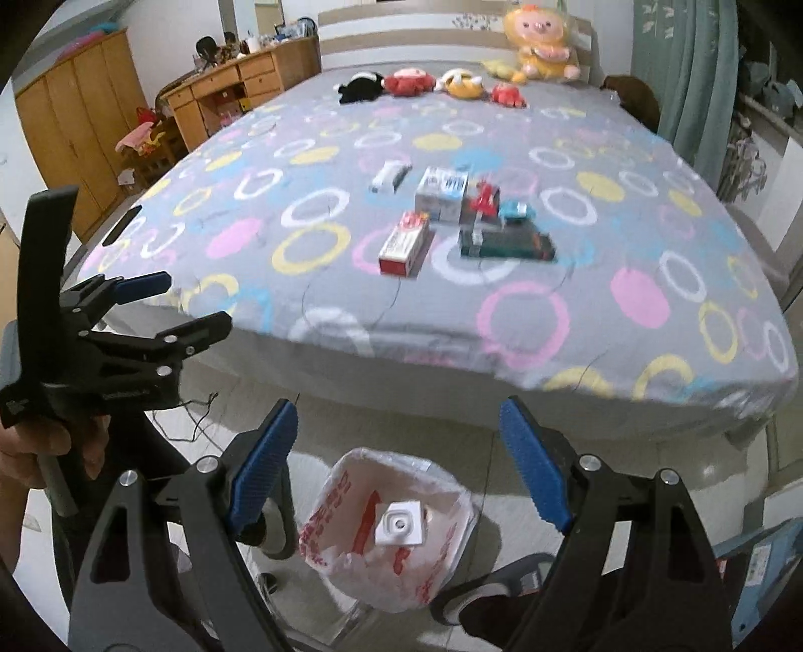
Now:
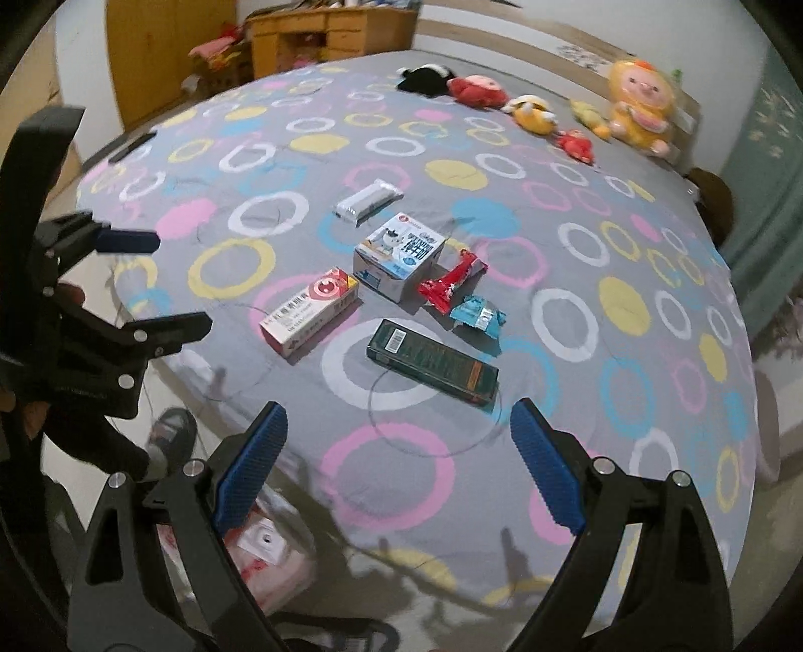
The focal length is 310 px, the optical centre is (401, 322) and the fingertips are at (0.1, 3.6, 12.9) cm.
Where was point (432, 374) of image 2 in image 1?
[512, 247]
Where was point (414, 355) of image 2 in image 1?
[494, 241]
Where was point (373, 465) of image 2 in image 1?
[511, 316]
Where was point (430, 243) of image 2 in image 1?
[461, 178]
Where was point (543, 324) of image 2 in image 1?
[555, 209]
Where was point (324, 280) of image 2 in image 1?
[405, 220]
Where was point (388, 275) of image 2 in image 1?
[447, 204]
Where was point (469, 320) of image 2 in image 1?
[513, 213]
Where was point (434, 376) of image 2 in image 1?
[515, 248]
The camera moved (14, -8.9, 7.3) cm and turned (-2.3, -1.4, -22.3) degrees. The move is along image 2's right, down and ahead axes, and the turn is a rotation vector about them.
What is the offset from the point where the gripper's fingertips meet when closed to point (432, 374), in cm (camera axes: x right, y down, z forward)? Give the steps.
Match in image 1: (512, 247)
Lens distortion: too large to triangulate
Estimated depth ≈ 26.3 cm
Right of the camera = (x − centre x) × depth ÷ focal length = (432 − 401) × 26.3 ÷ 310 = 2.6 cm
Down from the camera = (y − centre y) × depth ÷ focal length = (374 − 322) × 26.3 ÷ 310 = 4.4 cm
From the fingertips = (right, down, depth) − fingertips = (2.6, 4.4, 26.3) − (0.1, 3.6, 12.9) = (2.5, 0.8, 13.4) cm
Between the fingers? no
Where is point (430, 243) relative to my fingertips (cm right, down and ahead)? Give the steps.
Match in image 1: (461, 178)
Lens distortion: too large to triangulate
Estimated depth ≈ 32.2 cm
Right of the camera = (x − centre x) × depth ÷ focal length = (430 − 401) × 32.2 ÷ 310 = 3.0 cm
Down from the camera = (y − centre y) × depth ÷ focal length = (243 − 322) × 32.2 ÷ 310 = -8.2 cm
From the fingertips = (right, down, depth) − fingertips = (3.0, -8.2, 32.2) − (0.1, 3.6, 12.9) = (2.9, -11.8, 19.3) cm
Between the fingers? no
